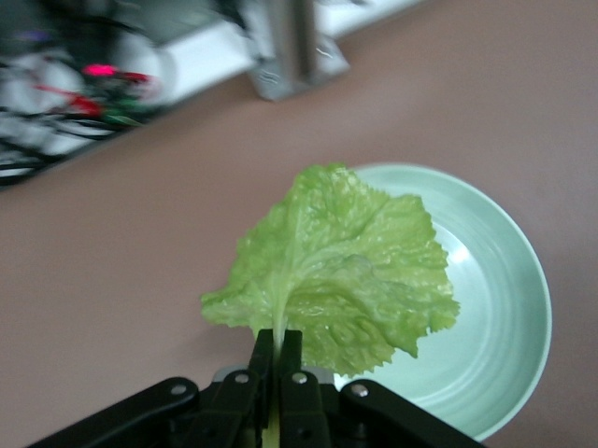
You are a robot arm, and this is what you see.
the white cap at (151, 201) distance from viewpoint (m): White cap not found.
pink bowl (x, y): No pink bowl in view.
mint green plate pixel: (505, 326)
